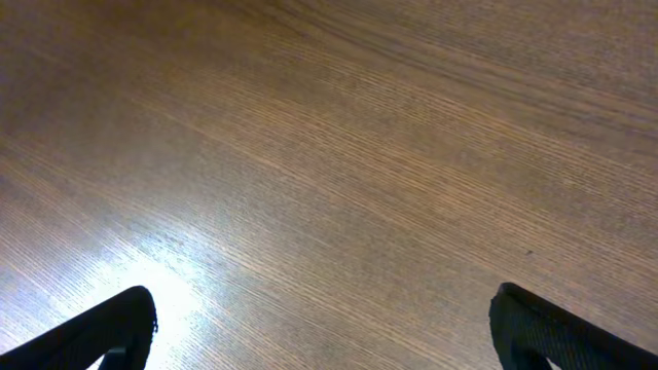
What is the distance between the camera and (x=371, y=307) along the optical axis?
9.08 inches

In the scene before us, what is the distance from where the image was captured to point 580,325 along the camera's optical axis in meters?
0.069

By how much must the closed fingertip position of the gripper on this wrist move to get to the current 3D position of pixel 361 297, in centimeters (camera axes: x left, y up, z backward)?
(-2.3, -4.4, -13.7)

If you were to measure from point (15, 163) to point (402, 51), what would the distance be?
0.362 m

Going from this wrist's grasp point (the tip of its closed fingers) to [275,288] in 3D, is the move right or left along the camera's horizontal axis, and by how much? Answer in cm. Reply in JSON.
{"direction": "left", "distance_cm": 4.0}

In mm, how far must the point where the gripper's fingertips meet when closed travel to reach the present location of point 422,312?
152

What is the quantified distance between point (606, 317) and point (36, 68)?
19.63 inches

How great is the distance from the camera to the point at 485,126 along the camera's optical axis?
8.81 inches

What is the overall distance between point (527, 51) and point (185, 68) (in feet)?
0.853

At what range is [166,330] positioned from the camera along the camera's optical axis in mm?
263

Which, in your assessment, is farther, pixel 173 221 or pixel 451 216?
pixel 173 221

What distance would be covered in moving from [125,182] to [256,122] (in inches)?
5.00

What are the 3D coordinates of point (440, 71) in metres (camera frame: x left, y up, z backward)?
(-0.078, 0.080, -0.233)

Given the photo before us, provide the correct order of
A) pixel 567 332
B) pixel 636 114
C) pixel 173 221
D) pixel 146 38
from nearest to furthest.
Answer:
pixel 567 332, pixel 636 114, pixel 173 221, pixel 146 38

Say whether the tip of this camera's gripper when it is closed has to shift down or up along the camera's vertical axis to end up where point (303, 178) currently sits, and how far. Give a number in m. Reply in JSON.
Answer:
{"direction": "up", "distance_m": 0.039}

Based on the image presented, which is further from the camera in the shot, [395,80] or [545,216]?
[395,80]

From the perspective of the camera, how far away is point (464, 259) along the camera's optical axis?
0.722 feet

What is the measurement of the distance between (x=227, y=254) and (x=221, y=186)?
53mm

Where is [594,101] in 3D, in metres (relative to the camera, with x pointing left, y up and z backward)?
(-0.169, 0.054, -0.211)

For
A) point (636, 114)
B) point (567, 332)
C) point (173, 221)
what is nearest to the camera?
point (567, 332)

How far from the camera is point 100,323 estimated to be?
7.2cm

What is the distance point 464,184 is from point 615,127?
0.097 metres

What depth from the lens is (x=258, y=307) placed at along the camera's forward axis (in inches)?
9.77

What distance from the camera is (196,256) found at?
10.32 inches

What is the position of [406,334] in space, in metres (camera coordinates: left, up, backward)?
(-0.052, -0.100, -0.224)

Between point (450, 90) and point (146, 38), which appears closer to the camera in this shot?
point (450, 90)

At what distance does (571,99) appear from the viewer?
21.4cm
